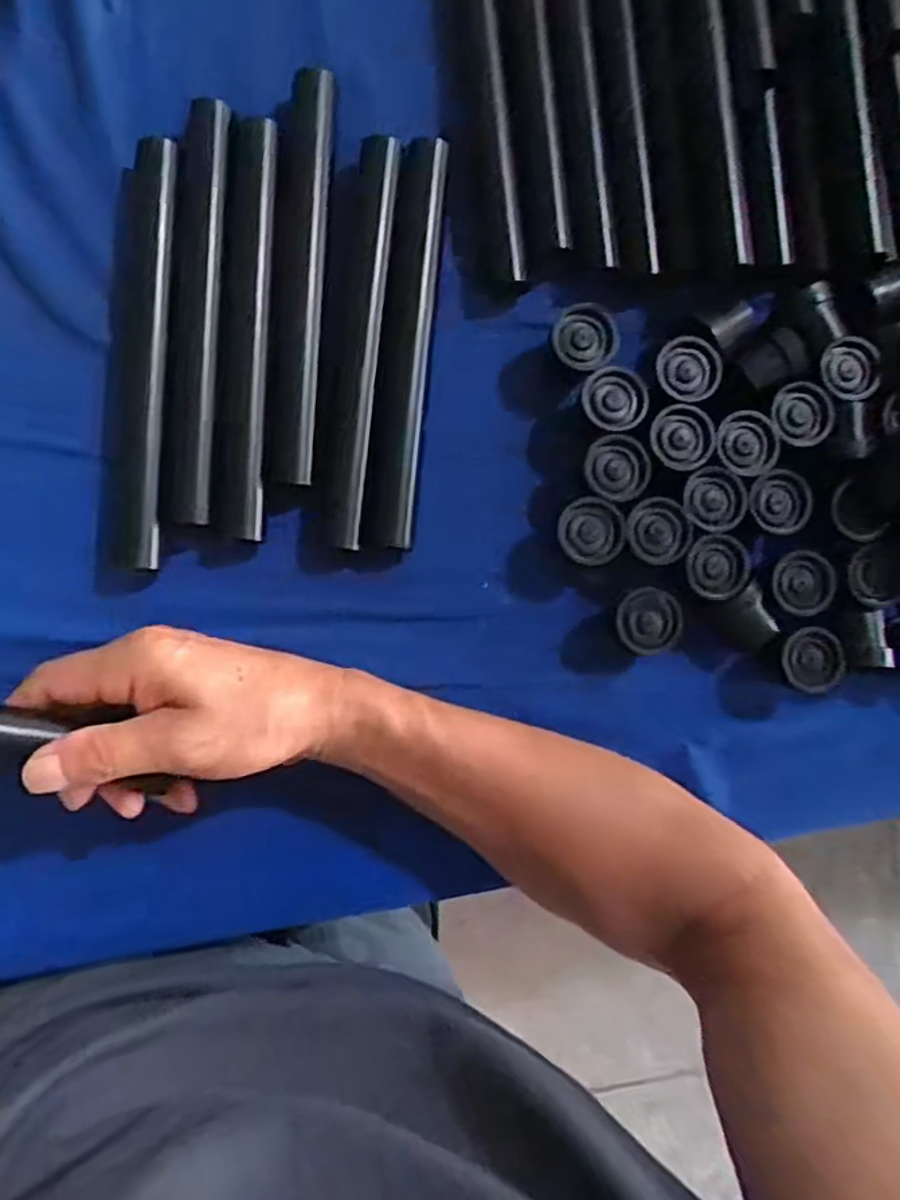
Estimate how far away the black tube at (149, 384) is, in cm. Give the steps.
Edges: (155, 139), (133, 571)
Physical size ≈ 22.5 cm
Apparent size = √((155 − 133)² + (571 − 139)²) = 433 px
Focal length ≈ 780 px
Distance = focal length × physical size / apparent size = 780 × 22.5 / 433 = 40.5 cm
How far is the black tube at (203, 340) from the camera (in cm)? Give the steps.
Edges: (208, 100), (184, 527)
Physical size ≈ 22.3 cm
Apparent size = √((208 − 184)² + (527 − 100)²) = 428 px
Distance = focal length × physical size / apparent size = 780 × 22.3 / 428 = 40.6 cm
